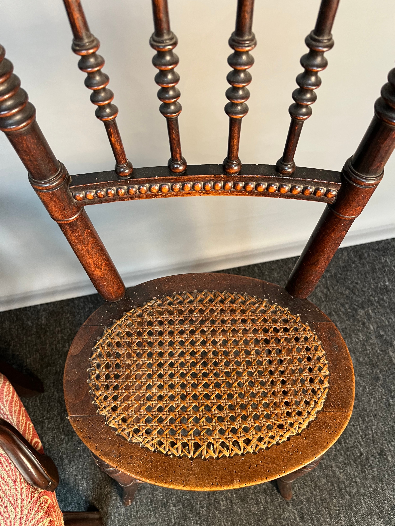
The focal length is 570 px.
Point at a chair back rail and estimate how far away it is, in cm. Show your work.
Position in the image: (206, 183)
Edges: (69, 187), (339, 181)
Size in pixels = sqrt((339 - 69)**2 + (187 - 181)**2) = 270 px
True size ~ 31.7 cm
Depth = focal length * true size / size in pixels = 570 * 31.7 / 270 = 66.9 cm
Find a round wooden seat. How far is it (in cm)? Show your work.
Position in the image: (207, 383)
Edges: (64, 383), (353, 383)
Size in pixels = 353 - 64 = 289 px
True size ~ 37.9 cm
Depth = focal length * true size / size in pixels = 570 * 37.9 / 289 = 74.8 cm
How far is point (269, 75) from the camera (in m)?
0.792
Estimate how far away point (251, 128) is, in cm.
86.9
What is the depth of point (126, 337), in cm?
78.5
